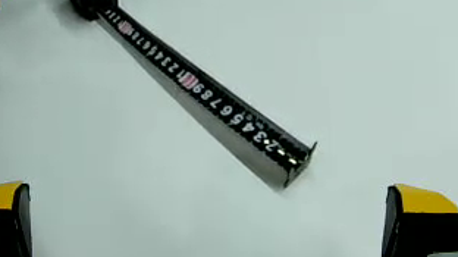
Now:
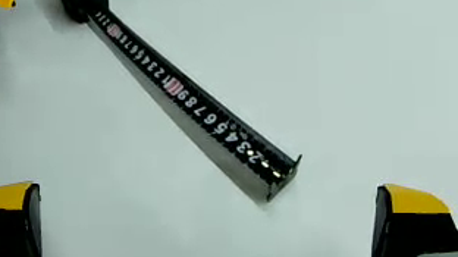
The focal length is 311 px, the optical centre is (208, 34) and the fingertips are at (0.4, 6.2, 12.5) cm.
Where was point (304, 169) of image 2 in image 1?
[318, 156]
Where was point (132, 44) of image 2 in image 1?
[145, 40]
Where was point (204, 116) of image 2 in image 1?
[220, 108]
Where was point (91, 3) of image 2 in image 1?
[101, 1]
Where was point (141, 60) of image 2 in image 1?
[154, 56]
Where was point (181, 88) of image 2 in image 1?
[196, 82]
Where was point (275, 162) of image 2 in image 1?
[291, 149]
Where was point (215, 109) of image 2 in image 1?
[230, 101]
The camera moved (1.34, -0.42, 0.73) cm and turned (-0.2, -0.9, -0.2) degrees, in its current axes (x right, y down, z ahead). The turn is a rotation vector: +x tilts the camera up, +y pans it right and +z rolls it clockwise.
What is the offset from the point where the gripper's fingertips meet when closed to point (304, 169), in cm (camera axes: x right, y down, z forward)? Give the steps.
Same point in image 1: (318, 156)
Lens distortion: too large to triangulate
Estimated depth ≈ 16.7 cm
Right of the camera ≈ 5.7 cm
Down from the camera ≈ 8.0 cm
From the fingertips = (right, down, depth) − fingertips = (5.7, 8.0, 16.7) − (0.4, 6.2, 12.5) = (5.3, 1.8, 4.2) cm
Would closing now pinch that exact spot? no
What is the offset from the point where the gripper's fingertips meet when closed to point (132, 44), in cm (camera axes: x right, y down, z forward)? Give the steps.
Same point in image 1: (145, 40)
Lens distortion: small
Without the rotation = (145, 40) rotated by (0.2, 0.9, 0.2) degrees = (150, 39)
Disparity in x = 150 − 132 = 18 px
Pixels from centre = 150 − 208 = -58 px
Depth = (focal length × move right − pixels from centre × move ahead) ÷ disparity = (311 × 1.34 − (-58) × 0.73) ÷ 18 = (416.74 − (-42.34)) ÷ 18 = 459.08 ÷ 18 = 25.5 cm
Right of the camera = (x − centre x) × depth ÷ focal length = (132 − 208) × 25.5 ÷ 311 = -6.2 cm
Down from the camera = (y − centre y) × depth ÷ focal length = (44 − 34) × 25.5 ÷ 311 = 0.8 cm
From the fingertips = (right, down, depth) − fingertips = (-6.2, 0.8, 25.5) − (0.4, 6.2, 12.5) = (-6.6, -5.4, 13.0) cm
Would closing now pinch that exact spot? no
